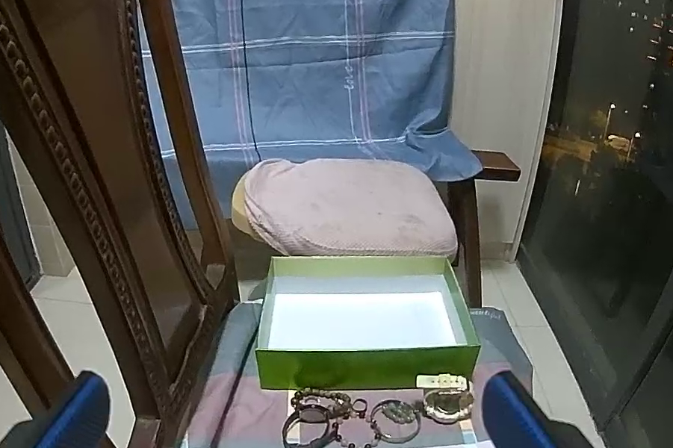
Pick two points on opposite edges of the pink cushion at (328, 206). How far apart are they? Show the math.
Physical size: about 37.7 cm
Edges: (244, 206), (446, 208)
Size in the image = sqrt((446 - 244)^2 + (208 - 206)^2) = 202 px
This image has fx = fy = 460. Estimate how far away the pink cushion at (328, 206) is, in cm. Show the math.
Depth = focal length * physical size / size in the image = 460 * 37.7 / 202 = 85.9 cm
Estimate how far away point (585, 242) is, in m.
1.115
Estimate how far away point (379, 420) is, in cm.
51.0
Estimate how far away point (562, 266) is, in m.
1.245
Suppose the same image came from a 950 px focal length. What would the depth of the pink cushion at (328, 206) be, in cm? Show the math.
Depth = focal length * physical size / size in the image = 950 * 37.7 / 202 = 177.3 cm
